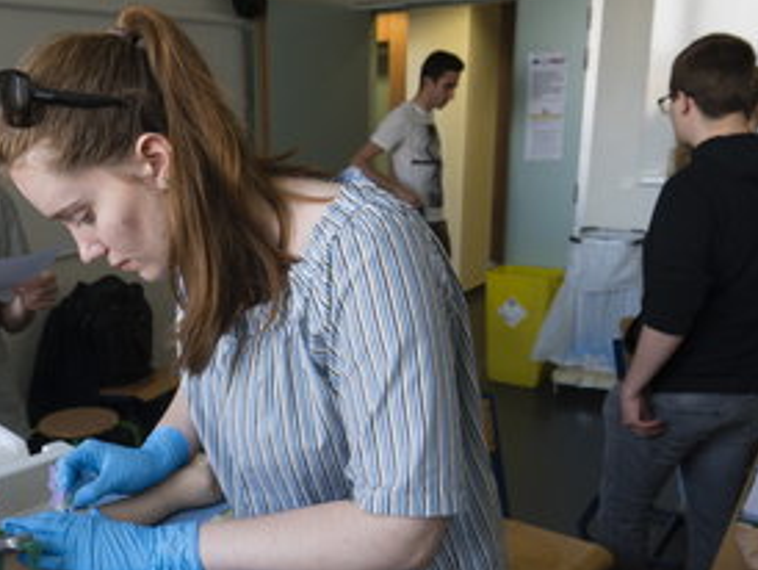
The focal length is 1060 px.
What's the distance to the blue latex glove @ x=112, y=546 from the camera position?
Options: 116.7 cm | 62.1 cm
116.7 cm
